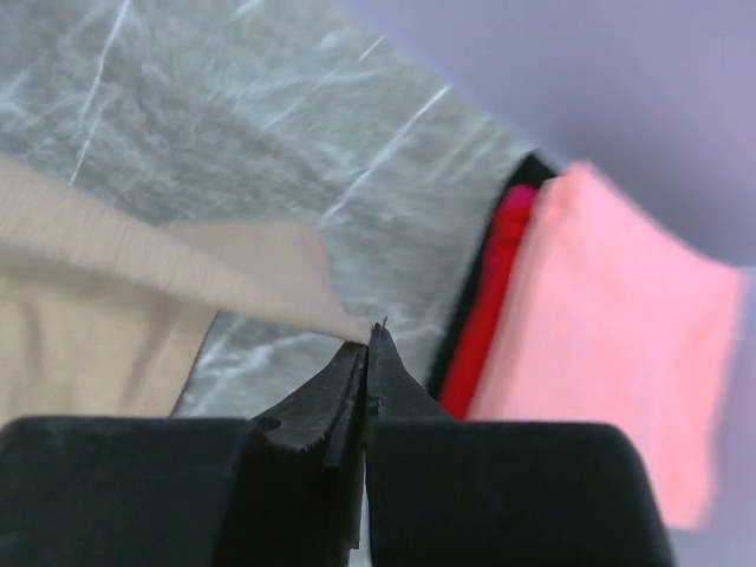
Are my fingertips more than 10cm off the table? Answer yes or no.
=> Yes
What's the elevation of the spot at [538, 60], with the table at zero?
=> It's 7.6cm up.
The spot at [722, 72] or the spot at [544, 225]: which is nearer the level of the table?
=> It's the spot at [544, 225].
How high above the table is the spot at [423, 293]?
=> Its height is 0.0cm.
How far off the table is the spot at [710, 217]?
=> It's 6.5cm up.
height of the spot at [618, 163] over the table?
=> It's 4.3cm up.
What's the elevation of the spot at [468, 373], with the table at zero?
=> Its height is 5.0cm.
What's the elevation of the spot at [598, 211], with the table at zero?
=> It's 9.8cm up.
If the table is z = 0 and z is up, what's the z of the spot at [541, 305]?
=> It's 9.6cm up.
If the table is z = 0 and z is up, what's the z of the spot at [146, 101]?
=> Its height is 0.0cm.
